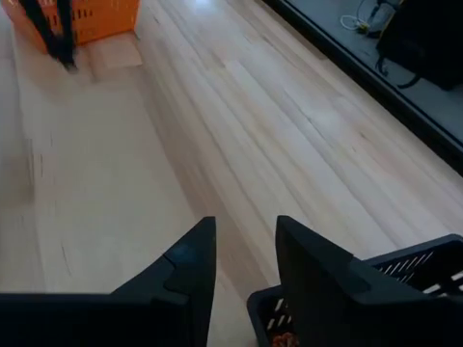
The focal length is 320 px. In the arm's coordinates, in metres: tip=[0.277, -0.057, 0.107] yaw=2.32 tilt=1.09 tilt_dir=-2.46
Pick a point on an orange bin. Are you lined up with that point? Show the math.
Orange bin: at (102, 17)
Spot straight below the gripper: (207, 328)
Offset right in the image ≈ -0.136 m
Offset up in the image ≈ 0.333 m
Image right, in the arm's axes = (cos(yaw), sin(yaw)) = (cos(2.32), sin(2.32)) = (-0.681, 0.732)
Image up, in the arm's axes = (-sin(yaw), cos(yaw)) = (-0.732, -0.681)
Move = offset right × image right + offset up × image up = -0.136 × (-0.681, 0.732) + 0.333 × (-0.732, -0.681) = (-0.151, -0.326) m
Goal = tip + move = (0.277, -0.057) + (-0.151, -0.326) = (0.126, -0.383) m
Length of the move = √((-0.151)² + (-0.326)²) = 0.359 m
Lined up (within 0.02 m)? 0.359 ≥ 0.02, so no
